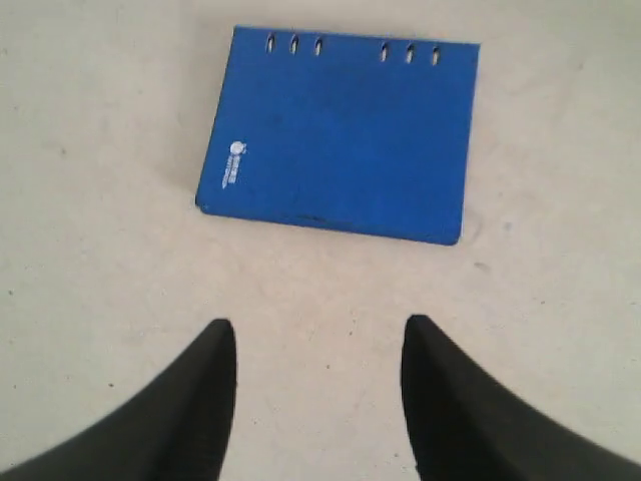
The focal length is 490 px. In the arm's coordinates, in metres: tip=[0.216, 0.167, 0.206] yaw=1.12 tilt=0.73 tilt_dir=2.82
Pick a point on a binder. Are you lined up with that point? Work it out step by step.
Binder: at (341, 135)
Spot straight below the gripper: (348, 390)
Gap right in the image ≈ -0.004 m
Gap up in the image ≈ 0.175 m
Image right, in the arm's axes = (cos(yaw), sin(yaw)) = (cos(1.12), sin(1.12)) = (0.436, 0.900)
Image up, in the arm's axes = (-sin(yaw), cos(yaw)) = (-0.900, 0.436)
Move = gap right · image right + gap up · image up = -0.004 · (0.436, 0.900) + 0.175 · (-0.900, 0.436) = (-0.159, 0.073) m
New position = tip + move = (0.216, 0.167) + (-0.159, 0.073) = (0.057, 0.240) m
Distance to move = √((-0.159)² + 0.073²) = 0.175 m
Lined up (within 0.02 m)? 0.175 ≥ 0.02, so no
